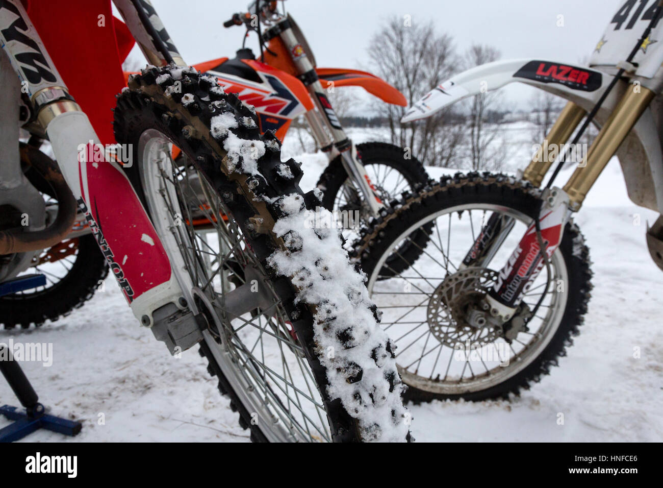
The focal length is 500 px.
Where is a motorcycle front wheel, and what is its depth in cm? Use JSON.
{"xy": [260, 260], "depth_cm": 72.6}
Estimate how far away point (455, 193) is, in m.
1.19
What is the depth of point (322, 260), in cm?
70.9
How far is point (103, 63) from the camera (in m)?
1.02
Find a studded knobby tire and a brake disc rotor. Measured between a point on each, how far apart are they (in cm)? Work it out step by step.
Studded knobby tire: at (236, 198), depth: about 73.2 cm
Brake disc rotor: at (458, 305), depth: about 126.4 cm
Gap in the image plane: about 50.8 cm
Depth gap = 126.4 - 73.2 = 53.2 cm
Total distance = sqrt(gap in the image plane^2 + depth gap^2) = sqrt(50.8^2 + 53.2^2) = 73.6 cm
